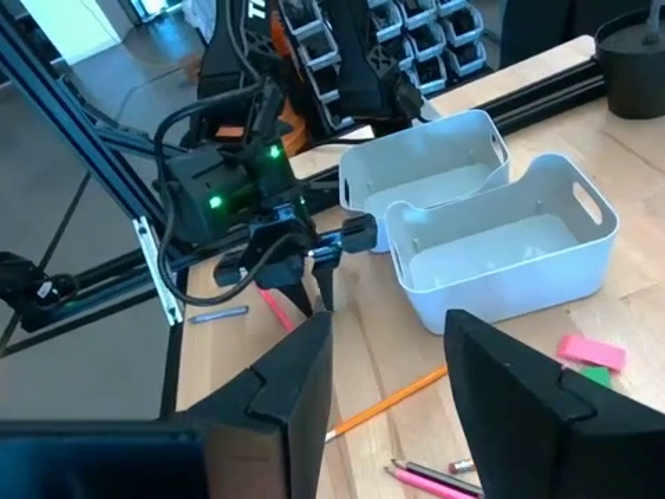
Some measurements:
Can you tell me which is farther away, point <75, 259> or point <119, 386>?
point <75, 259>
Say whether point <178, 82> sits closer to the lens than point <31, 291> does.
nope
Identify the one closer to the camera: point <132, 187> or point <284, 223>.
point <284, 223>
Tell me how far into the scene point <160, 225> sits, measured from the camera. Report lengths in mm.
627 mm
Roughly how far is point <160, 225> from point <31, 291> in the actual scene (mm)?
234 mm
